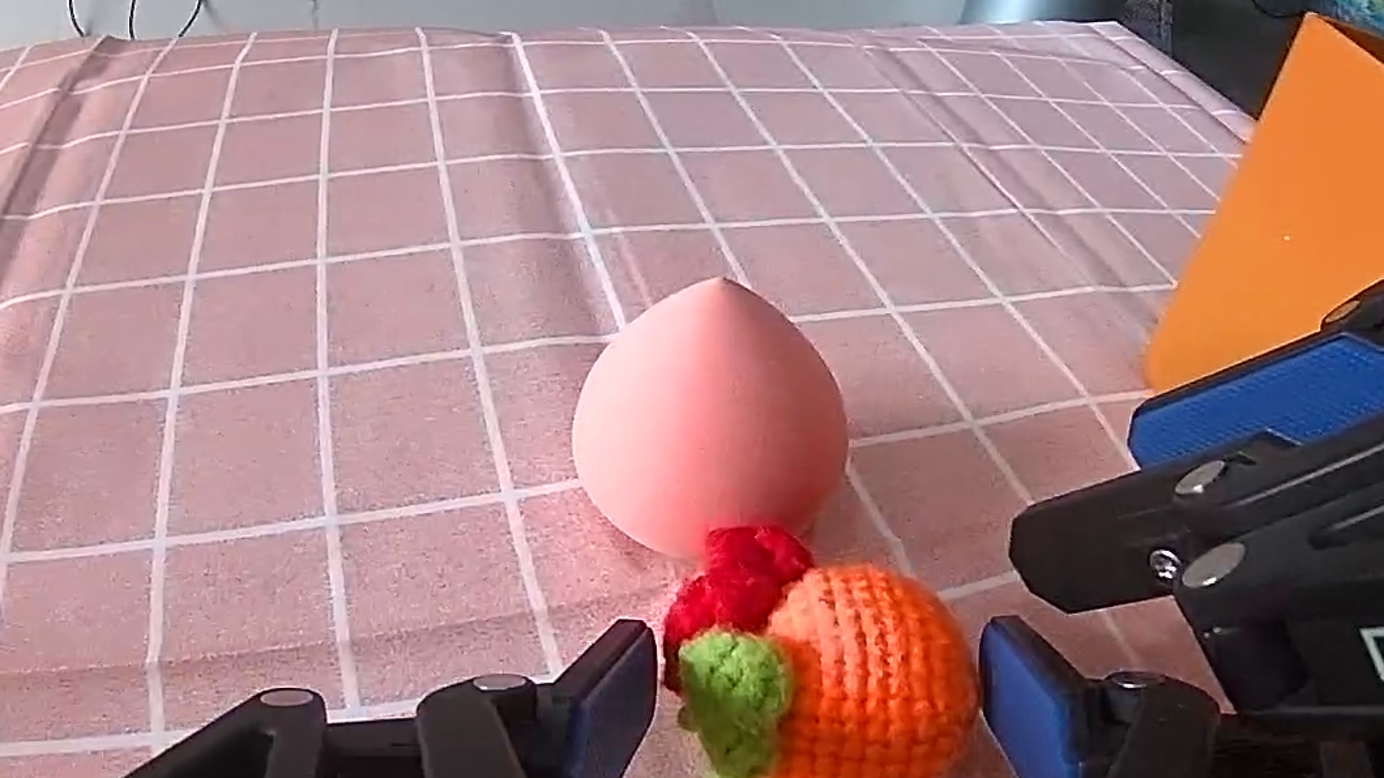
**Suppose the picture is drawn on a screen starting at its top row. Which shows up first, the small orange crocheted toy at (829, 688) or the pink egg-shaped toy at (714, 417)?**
the pink egg-shaped toy

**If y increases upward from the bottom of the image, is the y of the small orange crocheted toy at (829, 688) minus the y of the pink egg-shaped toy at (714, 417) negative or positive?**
negative

